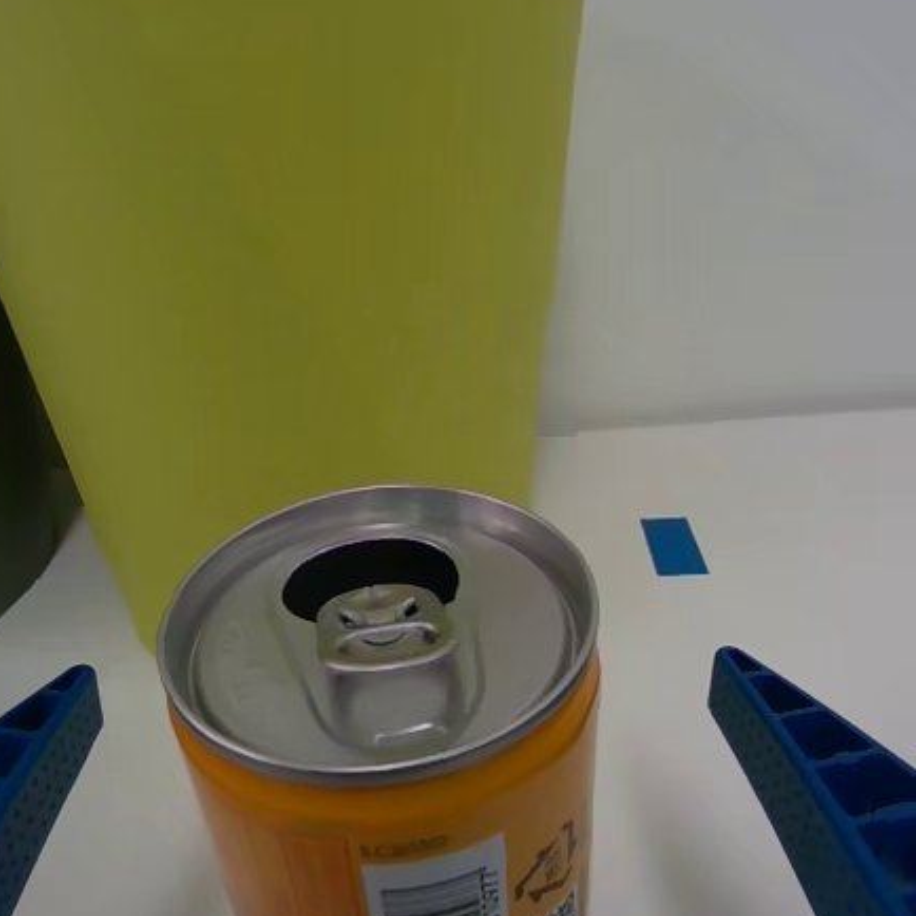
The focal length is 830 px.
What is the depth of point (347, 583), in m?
0.113
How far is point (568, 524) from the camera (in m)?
0.342
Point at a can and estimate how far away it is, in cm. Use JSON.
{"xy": [389, 756], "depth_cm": 7.8}
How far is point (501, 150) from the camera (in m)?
0.203
